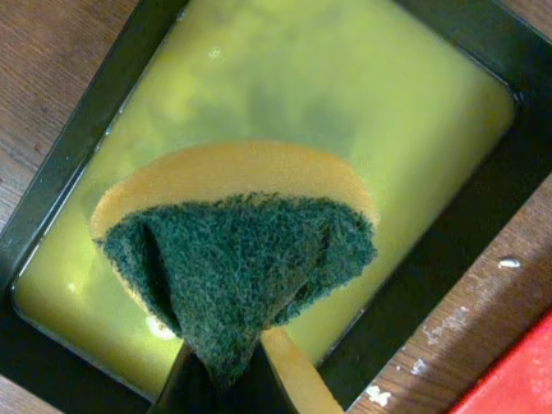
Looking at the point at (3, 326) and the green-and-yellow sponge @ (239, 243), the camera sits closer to the green-and-yellow sponge @ (239, 243).
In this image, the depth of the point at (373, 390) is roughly 26 centimeters.
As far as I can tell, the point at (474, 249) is 20 centimeters from the camera.
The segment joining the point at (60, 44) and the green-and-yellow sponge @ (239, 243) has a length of 20 centimeters.
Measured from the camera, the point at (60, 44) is 21 centimeters away.
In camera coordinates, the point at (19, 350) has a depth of 21 centimeters.
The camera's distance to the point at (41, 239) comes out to 22 centimeters.
